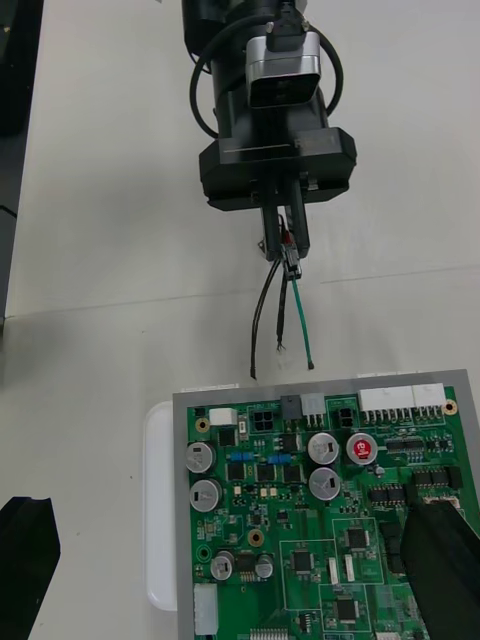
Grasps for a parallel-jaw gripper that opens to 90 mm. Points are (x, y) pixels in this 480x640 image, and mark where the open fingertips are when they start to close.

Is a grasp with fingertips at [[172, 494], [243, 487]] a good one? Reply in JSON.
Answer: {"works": true}

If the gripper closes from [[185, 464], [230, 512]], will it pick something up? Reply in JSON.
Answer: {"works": false, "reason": "blocked"}

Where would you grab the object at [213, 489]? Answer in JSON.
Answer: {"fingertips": [[178, 498], [237, 486]]}

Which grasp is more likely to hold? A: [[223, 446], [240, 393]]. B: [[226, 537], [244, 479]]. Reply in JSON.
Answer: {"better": "A", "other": "misses"}

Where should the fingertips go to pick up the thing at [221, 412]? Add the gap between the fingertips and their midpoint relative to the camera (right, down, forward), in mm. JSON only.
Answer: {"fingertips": [[223, 446], [239, 393]], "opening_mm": 34, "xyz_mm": [-2, 63, 251]}

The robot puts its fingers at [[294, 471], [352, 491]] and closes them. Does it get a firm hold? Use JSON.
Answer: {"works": true}

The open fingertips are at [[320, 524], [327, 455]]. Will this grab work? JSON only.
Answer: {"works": false, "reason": "finger_hits_object"}

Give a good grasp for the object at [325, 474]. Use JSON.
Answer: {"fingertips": [[296, 407], [348, 527]]}

